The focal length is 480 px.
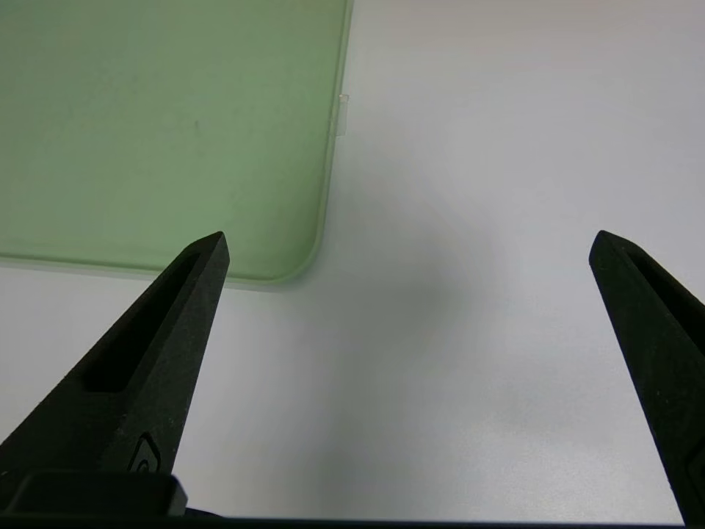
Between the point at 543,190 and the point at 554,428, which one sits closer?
the point at 554,428

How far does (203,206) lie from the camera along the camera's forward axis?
33.7cm

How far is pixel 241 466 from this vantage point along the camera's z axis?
297mm

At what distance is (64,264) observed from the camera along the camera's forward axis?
13.78 inches

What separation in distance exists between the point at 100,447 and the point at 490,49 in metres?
0.330

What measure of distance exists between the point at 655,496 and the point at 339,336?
0.638 feet

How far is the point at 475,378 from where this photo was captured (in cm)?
27.8

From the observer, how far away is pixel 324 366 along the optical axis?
29.8 cm

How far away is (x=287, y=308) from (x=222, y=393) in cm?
6.9

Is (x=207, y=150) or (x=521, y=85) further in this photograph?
(x=207, y=150)

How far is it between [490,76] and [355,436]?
9.71 inches

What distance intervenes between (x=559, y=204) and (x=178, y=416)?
262 millimetres

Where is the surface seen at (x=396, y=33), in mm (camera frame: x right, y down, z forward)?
(31, -163, 335)

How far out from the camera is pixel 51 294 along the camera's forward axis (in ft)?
1.151

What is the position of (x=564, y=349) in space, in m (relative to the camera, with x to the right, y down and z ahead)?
(0.122, 0.049, 0.270)

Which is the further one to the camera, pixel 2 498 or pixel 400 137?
pixel 400 137

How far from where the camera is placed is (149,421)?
0.077m

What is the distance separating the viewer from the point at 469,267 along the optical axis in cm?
29.1

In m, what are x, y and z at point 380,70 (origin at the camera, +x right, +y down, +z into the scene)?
(0.019, -0.135, 0.331)

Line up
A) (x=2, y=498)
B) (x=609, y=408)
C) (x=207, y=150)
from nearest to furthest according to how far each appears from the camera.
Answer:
(x=2, y=498) < (x=609, y=408) < (x=207, y=150)

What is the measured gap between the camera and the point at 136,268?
1.110 ft

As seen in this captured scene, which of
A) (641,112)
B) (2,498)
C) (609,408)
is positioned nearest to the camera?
(2,498)

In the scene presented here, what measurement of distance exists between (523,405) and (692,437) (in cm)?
20.4
